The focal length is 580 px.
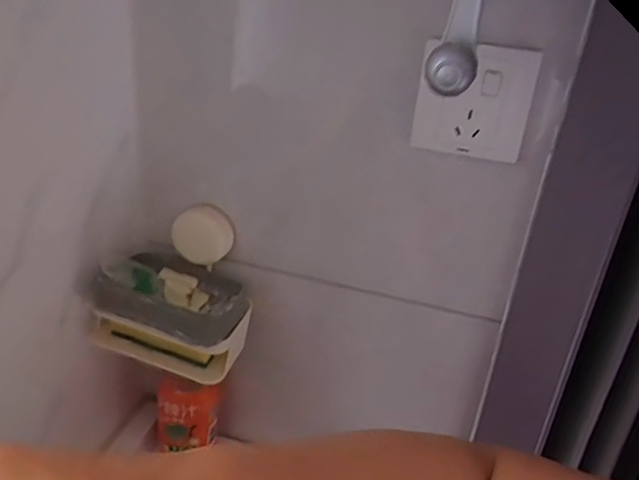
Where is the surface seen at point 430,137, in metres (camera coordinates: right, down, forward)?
(0.086, -0.079, 0.449)

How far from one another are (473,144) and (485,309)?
0.595ft

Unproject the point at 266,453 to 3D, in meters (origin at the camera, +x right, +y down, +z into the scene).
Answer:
(-0.026, 0.106, 0.287)

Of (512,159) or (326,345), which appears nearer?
(512,159)

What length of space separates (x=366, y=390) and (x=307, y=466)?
302mm

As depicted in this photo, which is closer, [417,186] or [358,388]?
[417,186]

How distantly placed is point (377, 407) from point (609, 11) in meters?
0.403

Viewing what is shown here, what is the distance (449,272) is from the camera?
0.529 meters

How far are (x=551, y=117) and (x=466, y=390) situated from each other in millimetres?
265

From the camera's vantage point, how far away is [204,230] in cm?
53.9

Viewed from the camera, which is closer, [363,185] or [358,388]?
[363,185]

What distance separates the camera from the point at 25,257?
1.481 feet

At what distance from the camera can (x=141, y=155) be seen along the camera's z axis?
56.0 centimetres

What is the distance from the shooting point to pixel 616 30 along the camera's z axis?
42.0 cm

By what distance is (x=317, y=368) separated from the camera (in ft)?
1.940

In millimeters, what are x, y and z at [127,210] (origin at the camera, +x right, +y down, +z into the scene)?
(-184, -28, 555)

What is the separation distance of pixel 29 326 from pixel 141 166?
7.12 inches

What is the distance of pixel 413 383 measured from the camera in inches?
22.34

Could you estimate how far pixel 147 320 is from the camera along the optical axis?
491mm

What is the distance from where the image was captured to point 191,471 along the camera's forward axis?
249 mm

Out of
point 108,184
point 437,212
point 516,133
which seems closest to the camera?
point 516,133

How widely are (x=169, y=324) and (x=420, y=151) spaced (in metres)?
0.250

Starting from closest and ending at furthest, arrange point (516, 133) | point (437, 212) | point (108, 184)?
point (516, 133), point (437, 212), point (108, 184)
